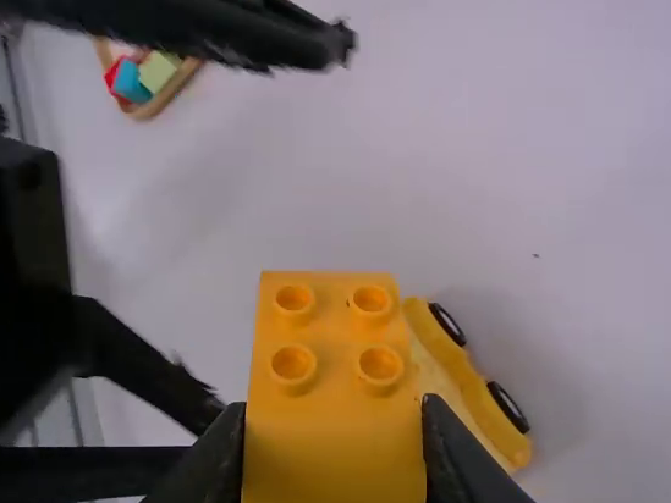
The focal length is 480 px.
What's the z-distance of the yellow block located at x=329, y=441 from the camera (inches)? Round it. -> around 3 inches
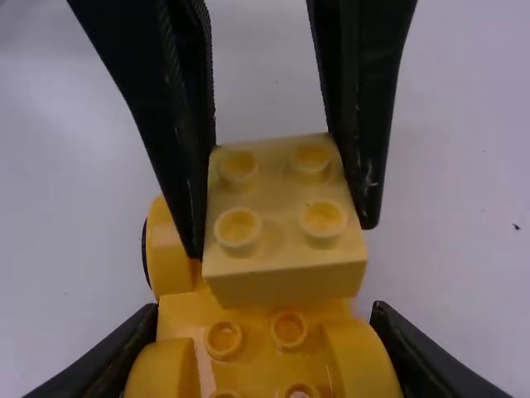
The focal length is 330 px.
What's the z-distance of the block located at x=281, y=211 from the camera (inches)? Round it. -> around 3 inches
